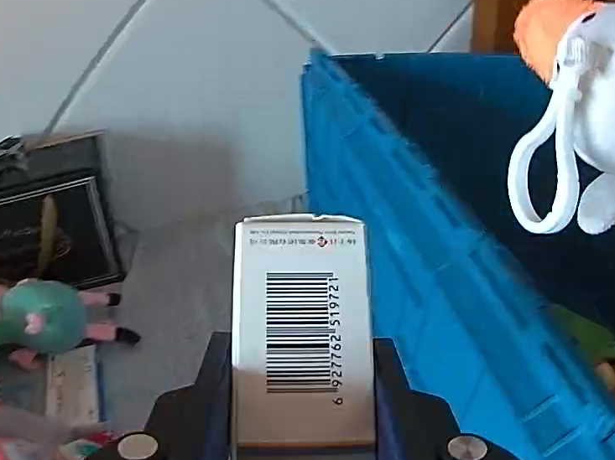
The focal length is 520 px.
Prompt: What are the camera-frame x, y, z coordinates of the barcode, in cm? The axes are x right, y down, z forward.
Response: (0.1, 2.7, 10.4)

